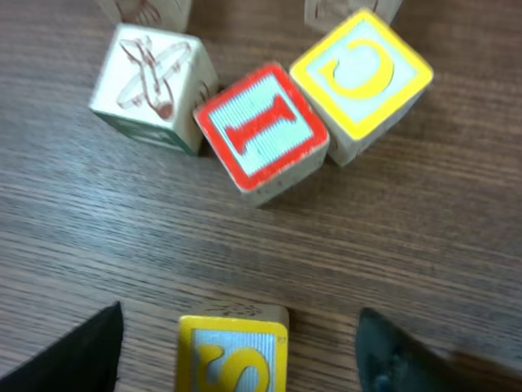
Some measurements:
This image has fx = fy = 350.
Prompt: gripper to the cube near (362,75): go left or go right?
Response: Right

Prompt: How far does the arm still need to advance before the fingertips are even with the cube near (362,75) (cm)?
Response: About 3.5 cm

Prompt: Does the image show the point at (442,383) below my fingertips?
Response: Yes

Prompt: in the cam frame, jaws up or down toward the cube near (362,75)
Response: Up

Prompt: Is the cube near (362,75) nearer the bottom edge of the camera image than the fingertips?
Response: No

